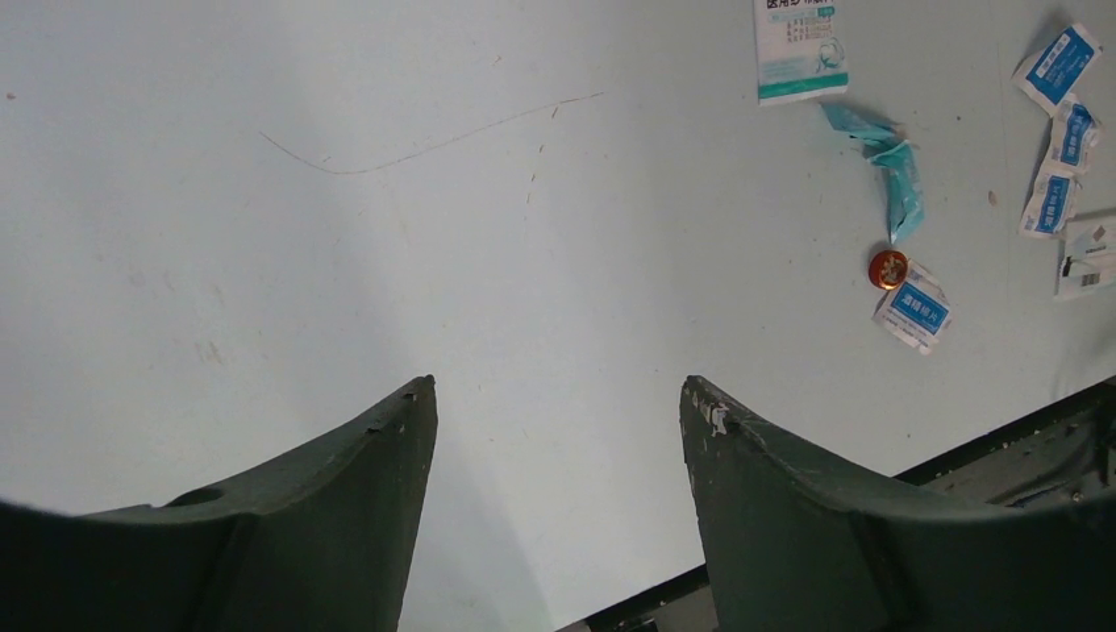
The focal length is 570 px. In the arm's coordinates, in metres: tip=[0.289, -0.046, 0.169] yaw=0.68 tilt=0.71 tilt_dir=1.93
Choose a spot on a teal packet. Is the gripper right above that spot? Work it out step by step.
Teal packet: pixel (892, 152)
Going straight down, the gripper lands at: (479, 294)
Error right in the picture ≈ 0.252 m
Error up in the picture ≈ 0.078 m
Picture right, in the arm's axes = (cos(yaw), sin(yaw)) = (cos(0.68), sin(0.68)) = (0.778, 0.629)
Picture up, in the arm's axes = (-sin(yaw), cos(yaw)) = (-0.629, 0.778)
Move = error right * picture right + error up * picture up = 0.252 * (0.778, 0.629) + 0.078 * (-0.629, 0.778) = (0.147, 0.219) m
Goal = tip + move = (0.289, -0.046) + (0.147, 0.219) = (0.436, 0.173) m
Distance to move = sqrt(0.147^2 + 0.219^2) = 0.264 m
Lined up (within 0.02 m)? 0.264 >= 0.02, so no
